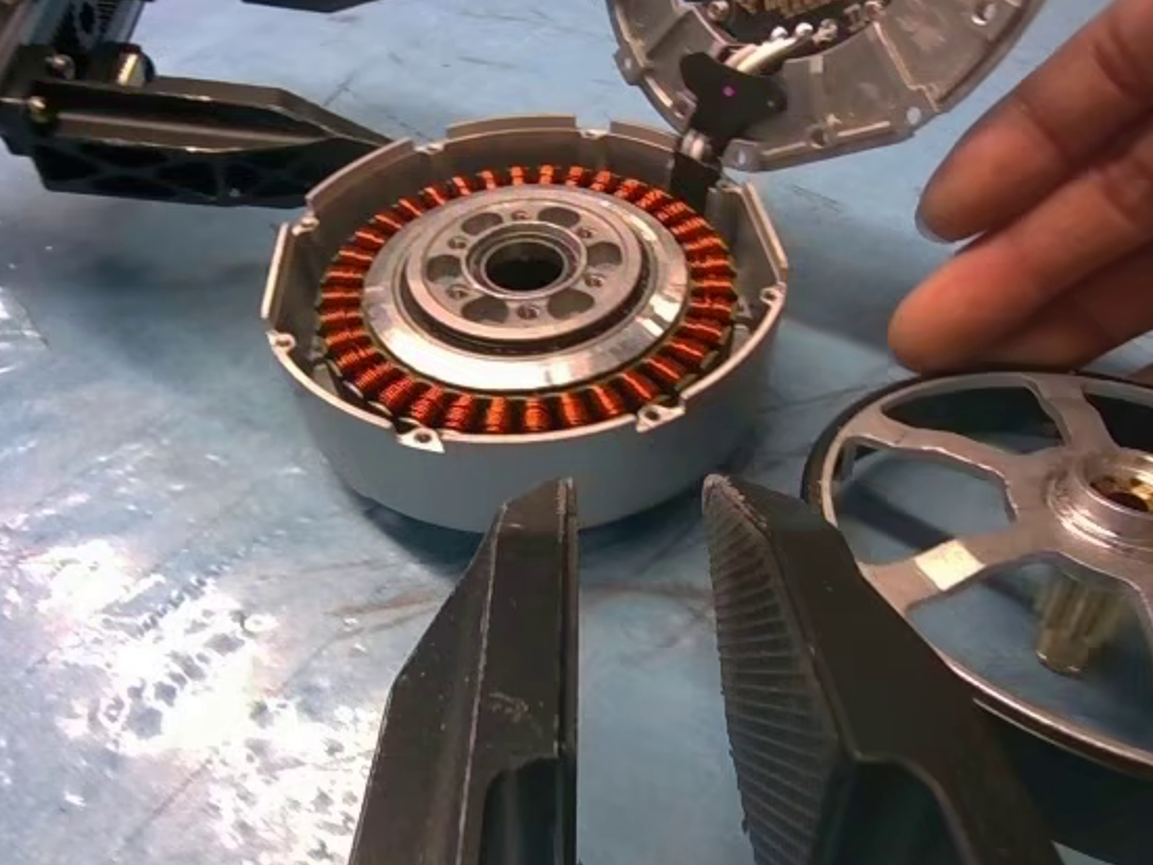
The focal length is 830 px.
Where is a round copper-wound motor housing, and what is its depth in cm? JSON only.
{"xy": [500, 314], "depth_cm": 14.8}
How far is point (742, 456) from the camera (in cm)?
15.7
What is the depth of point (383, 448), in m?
0.128
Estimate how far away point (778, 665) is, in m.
0.072
